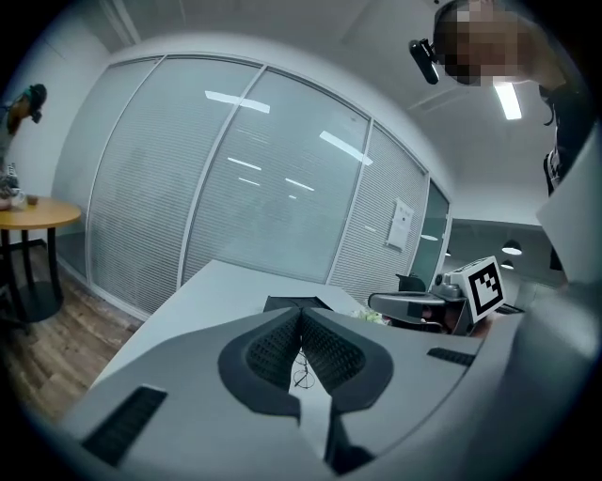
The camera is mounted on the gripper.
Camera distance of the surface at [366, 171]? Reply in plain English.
1.24 meters.

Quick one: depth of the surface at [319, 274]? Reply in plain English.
Depth: 1.20 meters.

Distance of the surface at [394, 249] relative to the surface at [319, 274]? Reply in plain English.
1.01 meters

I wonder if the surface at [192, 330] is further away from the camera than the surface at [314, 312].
yes

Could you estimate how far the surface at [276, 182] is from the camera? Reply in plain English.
About 0.99 meters.

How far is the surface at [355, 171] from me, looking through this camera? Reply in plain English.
I'd estimate 1.20 meters.

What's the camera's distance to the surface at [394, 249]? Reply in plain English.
Estimated at 1.50 meters.

